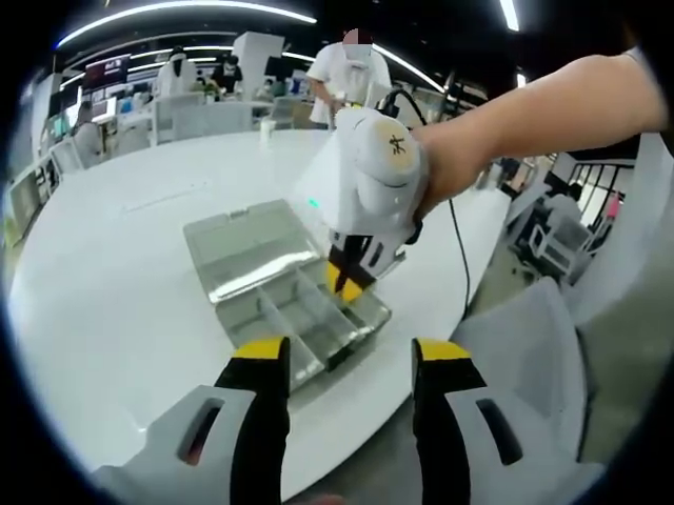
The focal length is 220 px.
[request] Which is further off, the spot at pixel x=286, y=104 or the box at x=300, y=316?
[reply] spot at pixel x=286, y=104
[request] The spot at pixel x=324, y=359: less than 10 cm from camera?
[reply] No
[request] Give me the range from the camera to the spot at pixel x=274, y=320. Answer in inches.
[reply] 8.9
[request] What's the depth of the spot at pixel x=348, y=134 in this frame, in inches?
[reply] 4.0
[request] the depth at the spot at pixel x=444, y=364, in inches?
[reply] 3.0
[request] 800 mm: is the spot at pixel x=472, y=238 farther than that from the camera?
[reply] No
